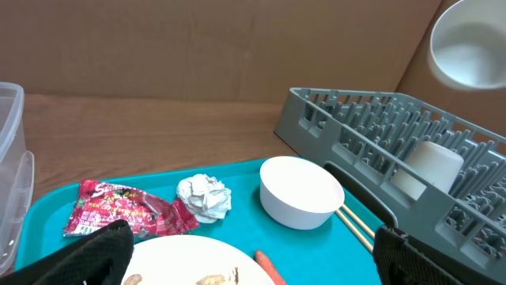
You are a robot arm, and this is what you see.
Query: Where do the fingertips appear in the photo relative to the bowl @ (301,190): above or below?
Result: In the photo, the fingertips are below the bowl @ (301,190).
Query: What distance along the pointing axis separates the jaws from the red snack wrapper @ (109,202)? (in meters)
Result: The red snack wrapper @ (109,202) is 0.152 meters ahead.
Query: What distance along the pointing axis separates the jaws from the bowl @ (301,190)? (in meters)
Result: The bowl @ (301,190) is 0.215 meters ahead.
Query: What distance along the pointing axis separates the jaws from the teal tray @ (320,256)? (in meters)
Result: The teal tray @ (320,256) is 0.149 meters ahead.
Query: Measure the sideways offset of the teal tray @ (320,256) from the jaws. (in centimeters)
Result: Around 8.2 centimeters right.
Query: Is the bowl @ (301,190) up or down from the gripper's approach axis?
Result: For pointing at the bowl @ (301,190), the required vertical shift in gripper coordinates is down.
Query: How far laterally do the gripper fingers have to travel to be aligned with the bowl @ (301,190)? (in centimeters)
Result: Probably 6.5 centimeters right.
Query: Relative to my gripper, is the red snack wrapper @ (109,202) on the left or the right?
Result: Should be left.
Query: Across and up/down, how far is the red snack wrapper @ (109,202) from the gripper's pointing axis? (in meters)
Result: The alignment correction needed for the red snack wrapper @ (109,202) in the gripper's own frame is 0.158 meters left and 0.109 meters down.
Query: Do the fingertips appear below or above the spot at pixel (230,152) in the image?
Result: The fingertips appear below the spot at pixel (230,152) in the image.
